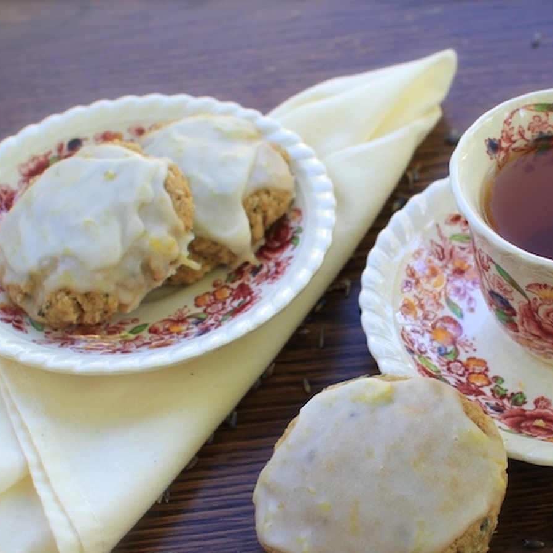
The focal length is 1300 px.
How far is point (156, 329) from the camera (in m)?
0.46
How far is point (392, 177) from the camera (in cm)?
51.0
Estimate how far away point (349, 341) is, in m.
0.46
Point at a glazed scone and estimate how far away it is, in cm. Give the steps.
Location: (94, 235)
Edges: (7, 292), (182, 174)
Size in pixels = √((182 − 7)² + (292 − 174)²) = 211 px
Physical size ≈ 7.3 cm
Depth = focal length × physical size ÷ size in pixels = 1300 × 7.3 ÷ 211 = 45.0 cm
